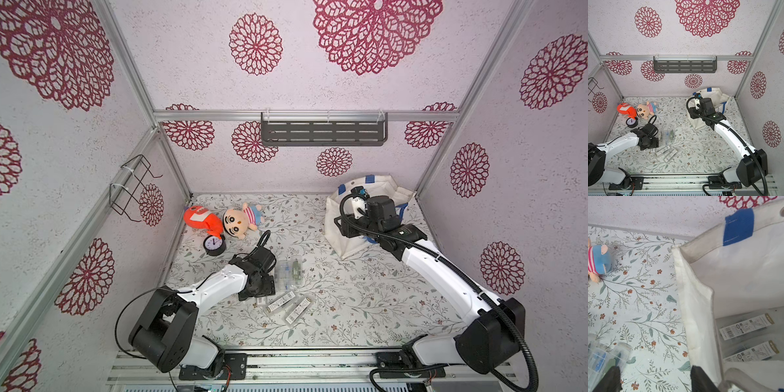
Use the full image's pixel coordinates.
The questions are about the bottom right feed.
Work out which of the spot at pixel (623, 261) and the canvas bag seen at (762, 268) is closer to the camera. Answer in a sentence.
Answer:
Between the spot at pixel (623, 261) and the canvas bag seen at (762, 268), the one that comes first in depth is the canvas bag seen at (762, 268).
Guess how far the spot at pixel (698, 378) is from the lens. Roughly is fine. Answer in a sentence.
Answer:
Looking through the camera, the spot at pixel (698, 378) is about 8 centimetres away.
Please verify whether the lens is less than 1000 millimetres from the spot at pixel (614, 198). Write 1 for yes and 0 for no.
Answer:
1
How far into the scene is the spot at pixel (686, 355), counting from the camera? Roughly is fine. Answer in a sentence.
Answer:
The distance between the lens and the spot at pixel (686, 355) is 33 centimetres.
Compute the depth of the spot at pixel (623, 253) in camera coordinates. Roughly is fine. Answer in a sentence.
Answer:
Along the camera's viewing axis, the spot at pixel (623, 253) is 48 centimetres out.
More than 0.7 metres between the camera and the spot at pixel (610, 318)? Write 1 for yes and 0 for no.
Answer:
0
